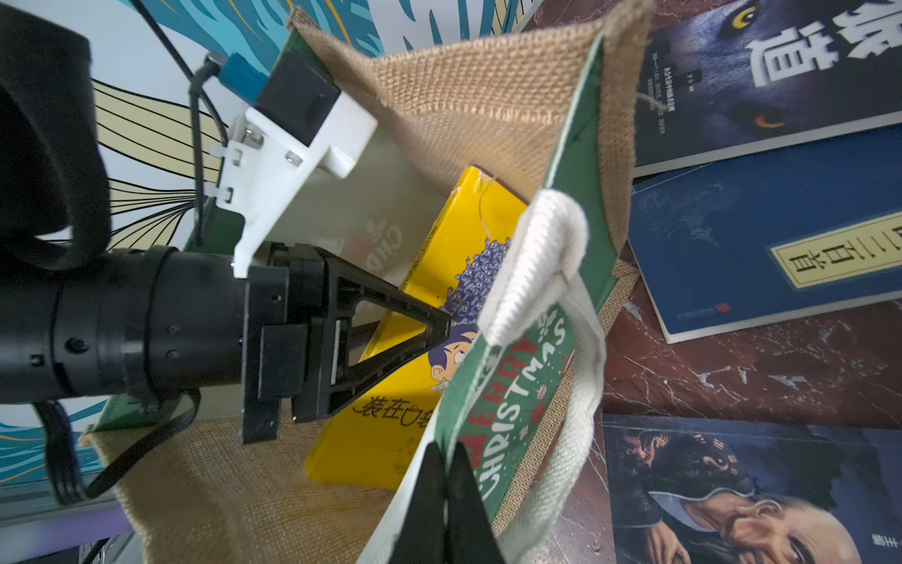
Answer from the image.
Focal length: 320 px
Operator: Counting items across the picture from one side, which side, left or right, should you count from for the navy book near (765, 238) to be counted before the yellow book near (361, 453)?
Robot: right
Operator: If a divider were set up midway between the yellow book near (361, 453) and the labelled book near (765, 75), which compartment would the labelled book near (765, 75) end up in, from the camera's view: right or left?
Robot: right
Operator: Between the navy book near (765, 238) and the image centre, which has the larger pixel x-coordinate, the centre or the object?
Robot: the object
